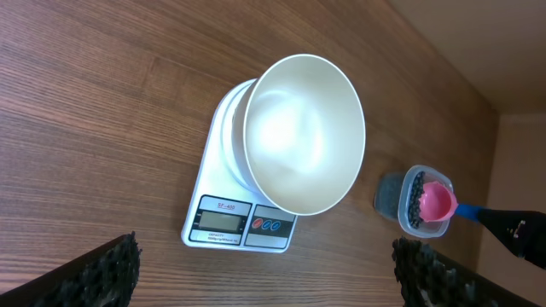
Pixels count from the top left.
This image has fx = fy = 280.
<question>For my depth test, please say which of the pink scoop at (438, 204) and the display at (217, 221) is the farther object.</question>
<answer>the pink scoop</answer>
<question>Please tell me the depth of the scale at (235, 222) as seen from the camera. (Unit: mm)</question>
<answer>337 millimeters</answer>
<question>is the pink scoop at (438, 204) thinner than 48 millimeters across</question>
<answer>no</answer>
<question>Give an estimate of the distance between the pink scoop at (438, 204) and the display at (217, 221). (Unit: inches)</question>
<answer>15.5 inches</answer>
